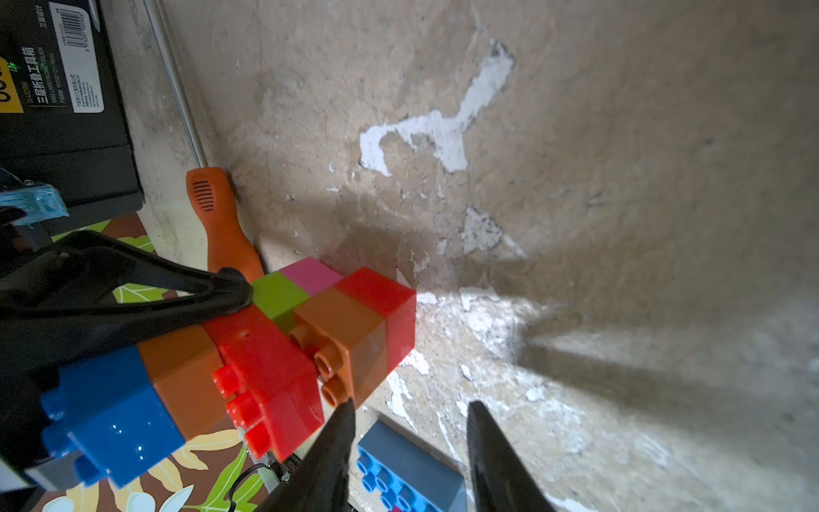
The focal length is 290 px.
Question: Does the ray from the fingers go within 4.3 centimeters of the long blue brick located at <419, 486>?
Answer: No.

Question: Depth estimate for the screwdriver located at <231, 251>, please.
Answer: 18.9 centimeters.

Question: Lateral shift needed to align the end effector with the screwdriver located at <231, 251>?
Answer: 11.7 centimeters to the left.

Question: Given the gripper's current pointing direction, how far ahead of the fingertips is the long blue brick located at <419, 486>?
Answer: 2.2 centimeters.

